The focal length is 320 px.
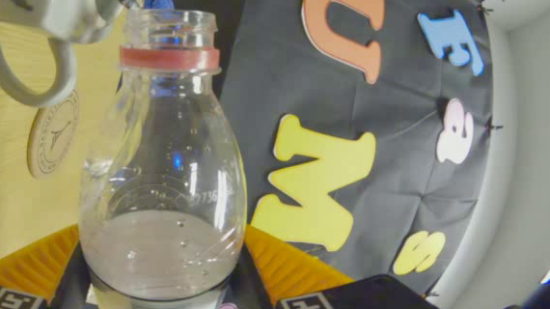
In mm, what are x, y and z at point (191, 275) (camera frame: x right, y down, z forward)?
(-24, 47, 96)

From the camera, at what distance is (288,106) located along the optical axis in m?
0.746

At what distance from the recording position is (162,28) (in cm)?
7.7

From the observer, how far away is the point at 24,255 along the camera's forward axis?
82 millimetres

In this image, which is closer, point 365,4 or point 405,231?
point 365,4

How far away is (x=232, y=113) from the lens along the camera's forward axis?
687 millimetres

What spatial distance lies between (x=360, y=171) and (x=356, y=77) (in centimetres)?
28.6

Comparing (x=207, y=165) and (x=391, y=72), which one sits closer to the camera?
(x=207, y=165)

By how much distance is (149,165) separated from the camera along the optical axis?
0.084 m

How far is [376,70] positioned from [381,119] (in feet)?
0.514

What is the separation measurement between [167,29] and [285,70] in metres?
0.689

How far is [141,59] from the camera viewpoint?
0.256 feet

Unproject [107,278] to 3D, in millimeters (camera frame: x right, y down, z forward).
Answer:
(-53, 54, 92)

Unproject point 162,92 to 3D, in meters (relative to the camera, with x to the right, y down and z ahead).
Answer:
(-0.033, -0.020, 0.085)

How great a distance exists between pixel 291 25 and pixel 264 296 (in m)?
0.773

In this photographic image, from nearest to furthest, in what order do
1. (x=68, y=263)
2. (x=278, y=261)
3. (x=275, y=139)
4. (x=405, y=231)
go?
(x=68, y=263) < (x=278, y=261) < (x=275, y=139) < (x=405, y=231)

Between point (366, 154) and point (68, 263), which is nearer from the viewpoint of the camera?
point (68, 263)

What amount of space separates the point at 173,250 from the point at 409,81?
3.321ft

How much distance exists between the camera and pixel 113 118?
0.087 metres

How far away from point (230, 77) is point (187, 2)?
0.231 metres

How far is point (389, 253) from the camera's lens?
94.4 centimetres

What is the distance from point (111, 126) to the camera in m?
0.086

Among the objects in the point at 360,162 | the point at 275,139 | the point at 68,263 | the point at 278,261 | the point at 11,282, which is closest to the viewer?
the point at 11,282
